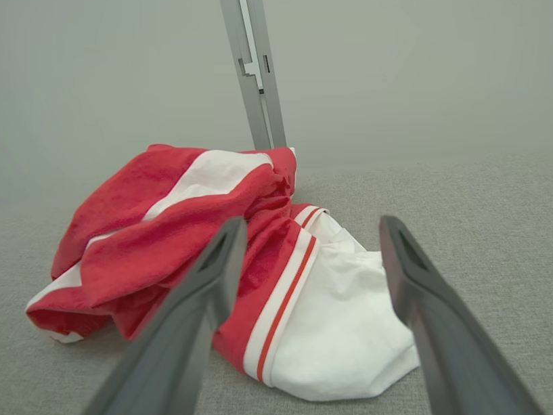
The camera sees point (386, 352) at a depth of 189 millimeters.
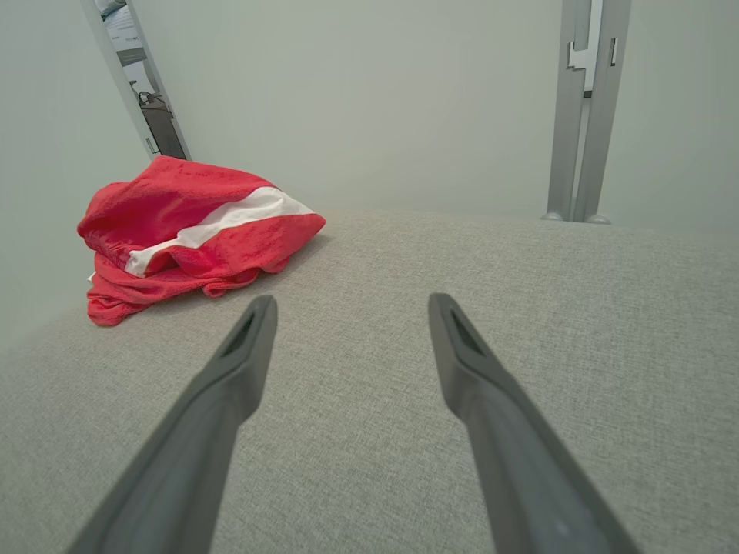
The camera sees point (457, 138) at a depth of 688 millimeters.
